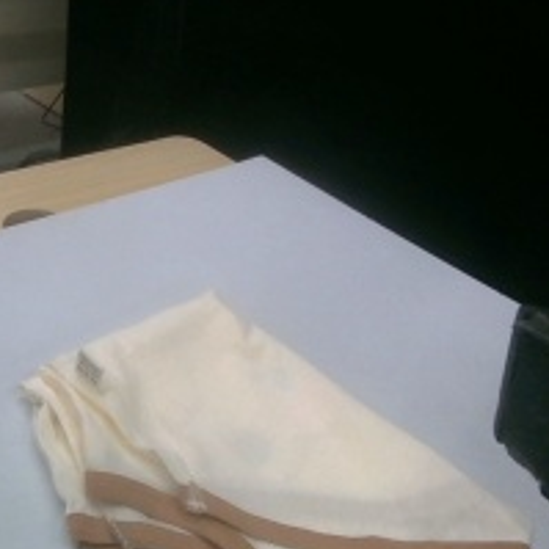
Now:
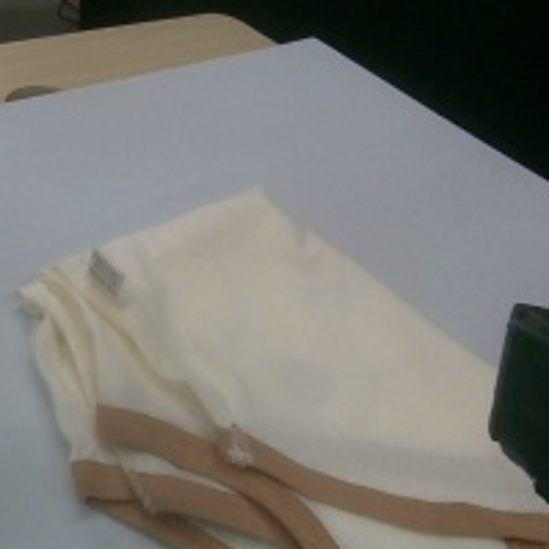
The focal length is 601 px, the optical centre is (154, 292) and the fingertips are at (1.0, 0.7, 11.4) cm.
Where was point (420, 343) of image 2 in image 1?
[343, 413]
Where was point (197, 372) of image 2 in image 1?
[163, 442]
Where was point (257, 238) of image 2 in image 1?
[211, 333]
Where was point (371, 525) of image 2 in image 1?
out of view
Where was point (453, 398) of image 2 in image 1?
[368, 456]
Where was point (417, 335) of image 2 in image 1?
[341, 407]
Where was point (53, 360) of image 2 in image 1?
[50, 437]
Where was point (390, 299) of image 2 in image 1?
[319, 378]
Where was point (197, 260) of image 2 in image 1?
[162, 353]
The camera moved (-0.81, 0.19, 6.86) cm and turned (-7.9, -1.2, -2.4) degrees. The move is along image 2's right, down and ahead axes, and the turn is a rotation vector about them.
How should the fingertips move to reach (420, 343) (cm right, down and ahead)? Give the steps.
Match in image 1: (343, 413)
Lens distortion: small
Corrected for the turn = (343, 413) rotated by (7.9, 1.2, 2.4) degrees = (350, 337)
Disparity in x = 350 - 420 = -70 px
Pixels from centre = 350 - 154 = 196 px
Depth = (focal length * move right - pixels from centre * move ahead) / disparity = (601 * (-0.81) - 196 * 6.86) / (-70) = (-486.81 - 1344.56) / (-70) = -1831.37 / (-70) = 26.2 cm
Right of the camera = (x - centre x) * depth / focal length = (420 - 154) * 26.2 / 601 = 11.6 cm
Down from the camera = (y - centre y) * depth / focal length = (343 - 292) * 26.2 / 601 = 2.2 cm
From the fingertips = (right, down, depth) - fingertips = (11.6, 2.2, 26.2) - (1.0, 0.7, 11.4) = (10.6, 1.5, 14.8) cm
Between the fingers? no
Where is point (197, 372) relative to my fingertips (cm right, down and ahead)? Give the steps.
Match in image 1: (163, 442)
Lens distortion: small
Corrected for the turn = (163, 442) rotated by (7.9, 1.2, 2.4) degrees = (171, 357)
Disparity in x = 171 - 197 = -26 px
Pixels from centre = 171 - 154 = 17 px
Depth = (focal length * move right - pixels from centre * move ahead) / disparity = (601 * (-0.81) - 17 * 6.86) / (-26) = (-486.81 - 116.62) / (-26) = -603.43 / (-26) = 23.2 cm
Right of the camera = (x - centre x) * depth / focal length = (197 - 154) * 23.2 / 601 = 1.7 cm
Down from the camera = (y - centre y) * depth / focal length = (372 - 292) * 23.2 / 601 = 3.1 cm
From the fingertips = (right, down, depth) - fingertips = (1.7, 3.1, 23.2) - (1.0, 0.7, 11.4) = (0.7, 2.4, 11.8) cm
Between the fingers? no
